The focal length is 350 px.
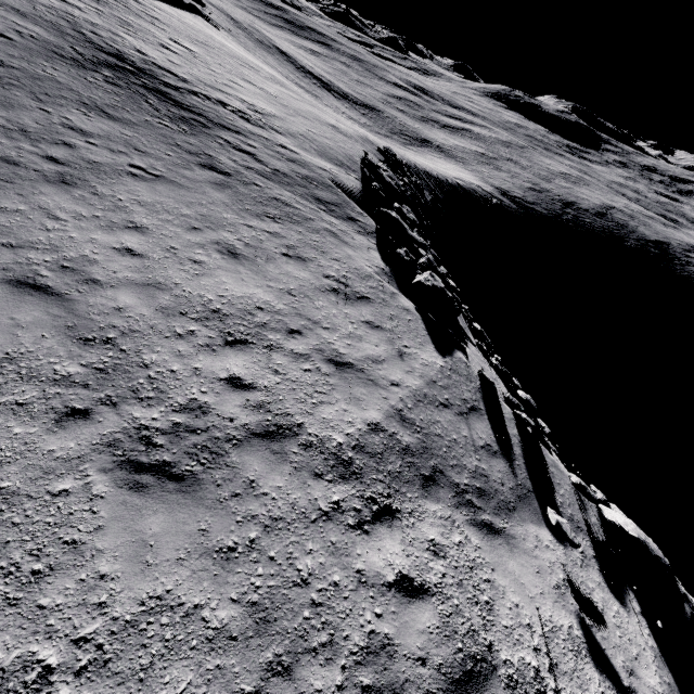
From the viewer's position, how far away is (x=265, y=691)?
362 centimetres

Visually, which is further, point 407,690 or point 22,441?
point 22,441

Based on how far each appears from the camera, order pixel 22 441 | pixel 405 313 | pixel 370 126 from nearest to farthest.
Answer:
pixel 22 441 < pixel 405 313 < pixel 370 126

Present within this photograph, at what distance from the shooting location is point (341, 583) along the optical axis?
454 centimetres

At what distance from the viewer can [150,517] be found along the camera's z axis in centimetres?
433

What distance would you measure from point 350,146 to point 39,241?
65.7 ft

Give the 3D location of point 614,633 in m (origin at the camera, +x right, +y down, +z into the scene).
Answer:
(4.65, 4.99, 6.04)

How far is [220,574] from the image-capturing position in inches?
164

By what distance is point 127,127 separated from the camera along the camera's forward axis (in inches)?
456

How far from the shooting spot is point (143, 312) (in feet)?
21.5

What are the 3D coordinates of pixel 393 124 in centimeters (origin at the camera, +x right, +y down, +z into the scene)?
(947, -4580, 7131)

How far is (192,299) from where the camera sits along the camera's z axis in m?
7.25

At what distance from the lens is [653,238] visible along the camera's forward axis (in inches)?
2813

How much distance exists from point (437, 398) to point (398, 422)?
5.14ft

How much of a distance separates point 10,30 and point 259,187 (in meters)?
11.4

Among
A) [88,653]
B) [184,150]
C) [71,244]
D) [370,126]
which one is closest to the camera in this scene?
[88,653]

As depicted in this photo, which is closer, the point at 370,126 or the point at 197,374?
the point at 197,374

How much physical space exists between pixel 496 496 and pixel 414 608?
11.2ft

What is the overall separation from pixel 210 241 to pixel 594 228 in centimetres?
8113

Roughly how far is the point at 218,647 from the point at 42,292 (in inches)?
245

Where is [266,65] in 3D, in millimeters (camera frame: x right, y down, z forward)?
(-10811, -37658, 46438)

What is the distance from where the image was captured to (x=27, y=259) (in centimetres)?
643

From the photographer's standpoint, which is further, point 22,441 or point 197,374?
point 197,374
